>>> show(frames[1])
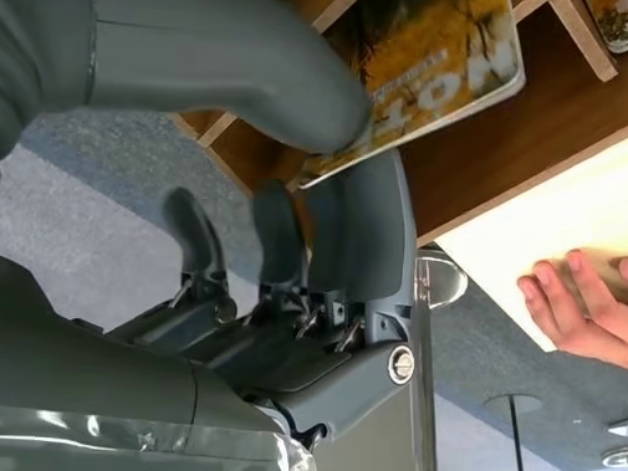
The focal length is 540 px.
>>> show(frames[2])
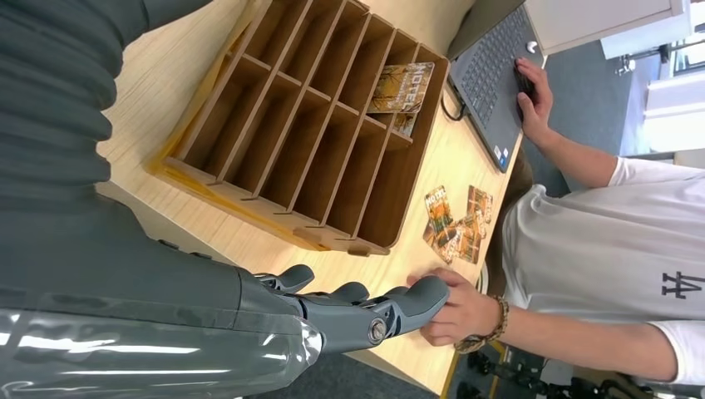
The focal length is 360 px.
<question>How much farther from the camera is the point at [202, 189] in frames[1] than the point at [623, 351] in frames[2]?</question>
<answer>89.0cm</answer>
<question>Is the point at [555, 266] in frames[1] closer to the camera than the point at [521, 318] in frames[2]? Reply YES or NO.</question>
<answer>YES</answer>
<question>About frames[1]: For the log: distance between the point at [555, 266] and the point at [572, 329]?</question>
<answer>approx. 5.3cm</answer>
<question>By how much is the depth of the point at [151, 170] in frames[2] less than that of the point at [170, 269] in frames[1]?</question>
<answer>141.8cm</answer>
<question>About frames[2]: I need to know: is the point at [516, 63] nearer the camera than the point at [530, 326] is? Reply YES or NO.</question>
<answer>NO</answer>
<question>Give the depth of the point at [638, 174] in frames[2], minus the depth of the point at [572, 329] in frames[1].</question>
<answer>44.1cm</answer>
